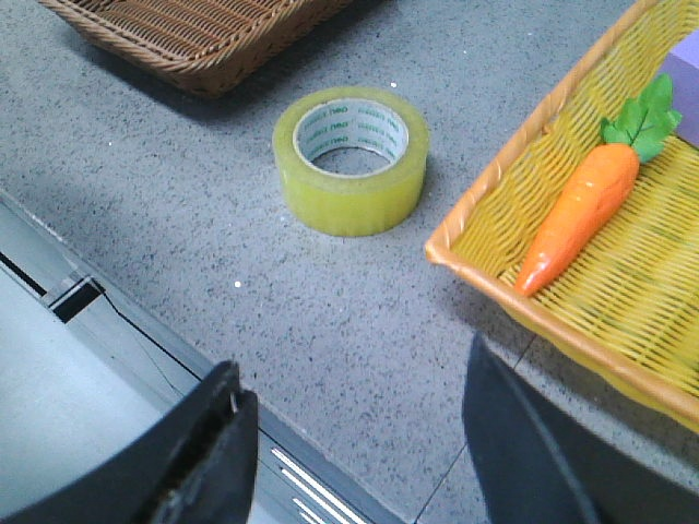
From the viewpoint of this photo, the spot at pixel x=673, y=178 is 41 cm away.
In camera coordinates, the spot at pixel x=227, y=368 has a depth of 11 cm.
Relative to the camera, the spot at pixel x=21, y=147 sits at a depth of 44 cm.
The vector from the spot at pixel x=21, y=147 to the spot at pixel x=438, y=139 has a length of 34 cm.
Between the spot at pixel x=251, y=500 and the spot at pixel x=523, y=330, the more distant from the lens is the spot at pixel x=523, y=330.
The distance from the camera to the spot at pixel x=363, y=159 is 44 cm.
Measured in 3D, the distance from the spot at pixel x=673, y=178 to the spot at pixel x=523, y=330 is 18 cm.
